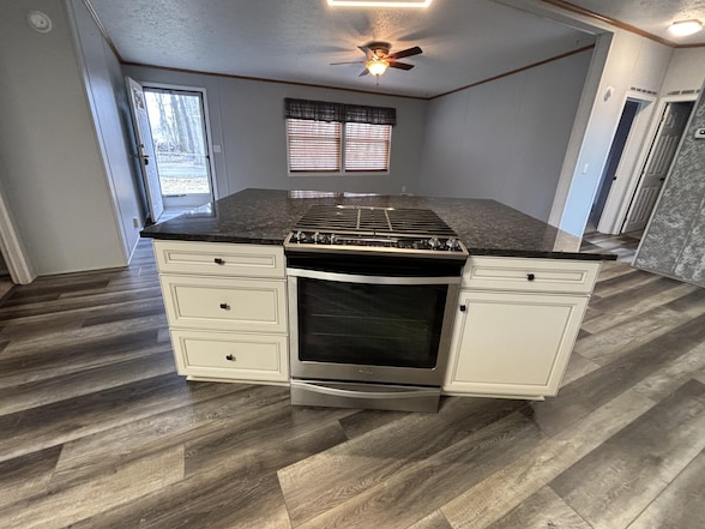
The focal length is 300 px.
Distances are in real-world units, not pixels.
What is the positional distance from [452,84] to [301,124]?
9.32 ft

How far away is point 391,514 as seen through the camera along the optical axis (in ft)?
3.77

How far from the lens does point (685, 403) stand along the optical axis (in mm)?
1682

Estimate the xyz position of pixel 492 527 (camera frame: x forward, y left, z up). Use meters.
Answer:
(1.12, -0.51, -0.96)

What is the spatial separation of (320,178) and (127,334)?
4853 mm

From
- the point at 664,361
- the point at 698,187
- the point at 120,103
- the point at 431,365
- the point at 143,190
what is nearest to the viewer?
the point at 431,365

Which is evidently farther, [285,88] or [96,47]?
[285,88]

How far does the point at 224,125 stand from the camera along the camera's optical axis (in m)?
5.16

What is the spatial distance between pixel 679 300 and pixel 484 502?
299 cm

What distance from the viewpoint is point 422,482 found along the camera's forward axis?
1260 millimetres

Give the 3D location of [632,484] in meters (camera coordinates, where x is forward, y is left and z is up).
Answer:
(1.27, -1.17, -0.91)

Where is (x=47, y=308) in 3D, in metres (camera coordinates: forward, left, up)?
(2.30, 2.33, -0.34)

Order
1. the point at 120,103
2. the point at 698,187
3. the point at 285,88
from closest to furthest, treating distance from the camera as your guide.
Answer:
the point at 698,187 → the point at 120,103 → the point at 285,88

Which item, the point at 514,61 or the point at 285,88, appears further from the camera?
the point at 285,88

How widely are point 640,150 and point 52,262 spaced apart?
717 centimetres

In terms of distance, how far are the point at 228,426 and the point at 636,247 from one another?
5.38 metres

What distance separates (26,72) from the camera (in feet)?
7.59

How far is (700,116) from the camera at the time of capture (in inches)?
110

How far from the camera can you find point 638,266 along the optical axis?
3432 mm

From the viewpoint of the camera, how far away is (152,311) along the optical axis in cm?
234

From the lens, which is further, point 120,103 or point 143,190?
point 143,190

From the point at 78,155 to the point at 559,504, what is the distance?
3.99 metres

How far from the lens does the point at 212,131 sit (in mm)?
5112
